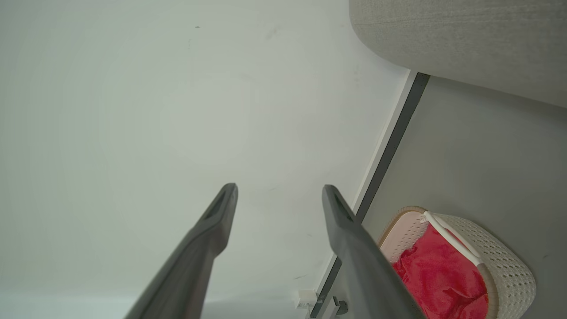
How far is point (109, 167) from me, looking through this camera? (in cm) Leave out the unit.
58.9

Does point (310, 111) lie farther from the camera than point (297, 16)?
Yes.

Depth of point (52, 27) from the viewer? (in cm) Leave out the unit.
40.7

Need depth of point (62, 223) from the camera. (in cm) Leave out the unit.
65.8

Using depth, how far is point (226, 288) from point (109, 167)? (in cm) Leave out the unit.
67.8

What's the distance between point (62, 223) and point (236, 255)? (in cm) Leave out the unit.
58.1

